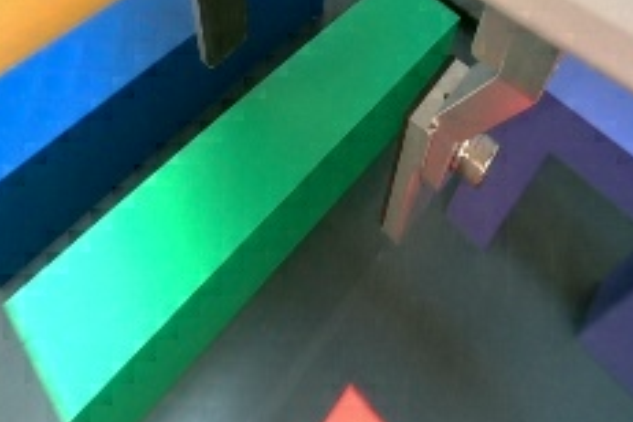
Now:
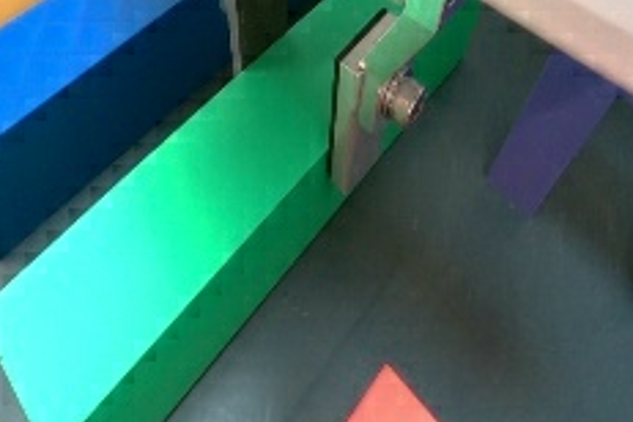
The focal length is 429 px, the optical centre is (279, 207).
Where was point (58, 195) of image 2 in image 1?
[53, 229]
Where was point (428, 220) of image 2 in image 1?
[392, 253]
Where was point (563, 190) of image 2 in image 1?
[512, 225]
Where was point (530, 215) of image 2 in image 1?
[482, 248]
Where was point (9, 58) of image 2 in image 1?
[10, 105]
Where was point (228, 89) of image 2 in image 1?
[212, 134]
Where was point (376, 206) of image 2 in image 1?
[346, 240]
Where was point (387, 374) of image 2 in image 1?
[350, 395]
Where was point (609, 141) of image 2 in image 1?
[553, 180]
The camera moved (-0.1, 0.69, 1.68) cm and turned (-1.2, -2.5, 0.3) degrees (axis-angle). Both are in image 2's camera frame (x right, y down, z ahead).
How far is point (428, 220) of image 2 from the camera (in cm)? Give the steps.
In image 1: (392, 253)
Lens distortion: small, but non-square pixels can throw off triangulation
Depth ≈ 16.7 cm
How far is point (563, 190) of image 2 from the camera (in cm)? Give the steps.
In image 1: (512, 225)
Lens distortion: small
Corrected for the turn = (512, 225) rotated by (1.2, 2.5, -0.3) degrees = (537, 215)
Shift in x = 537 − 563 = -26 px
Pixels from centre = 537 − 279 = 258 px
Depth = (focal length × move right − pixels from centre × move ahead) ÷ shift = (429 × (-0.1) − 258 × 1.68) ÷ (-26) = (-42.9 − 433.44) ÷ (-26) = -476.34 ÷ (-26) = 18.3 cm
